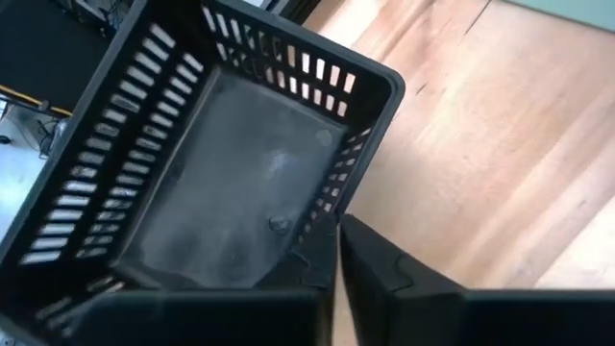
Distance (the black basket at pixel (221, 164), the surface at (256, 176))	1.9cm.
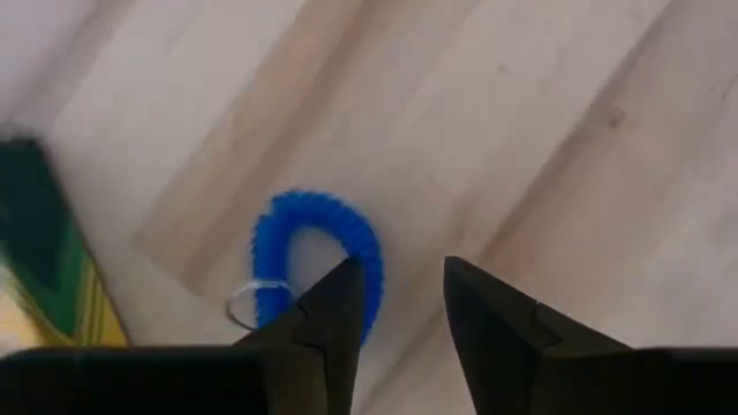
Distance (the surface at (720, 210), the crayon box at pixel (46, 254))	20.7cm.
